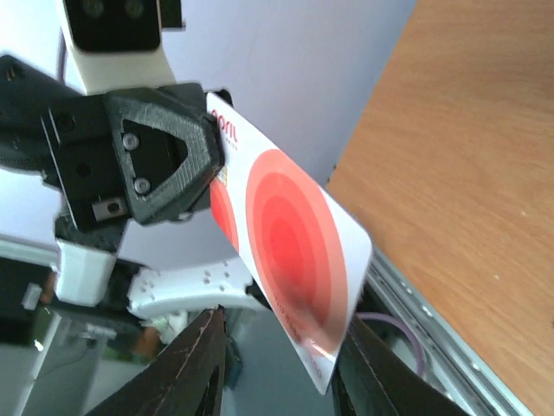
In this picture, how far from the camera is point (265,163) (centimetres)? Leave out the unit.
9.5
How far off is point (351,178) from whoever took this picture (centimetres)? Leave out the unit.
59.0
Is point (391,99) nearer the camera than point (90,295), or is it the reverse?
point (90,295)
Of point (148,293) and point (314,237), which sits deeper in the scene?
point (148,293)
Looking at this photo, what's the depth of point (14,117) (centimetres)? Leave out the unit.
20.8
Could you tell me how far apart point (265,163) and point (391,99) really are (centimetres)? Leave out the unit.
51.3
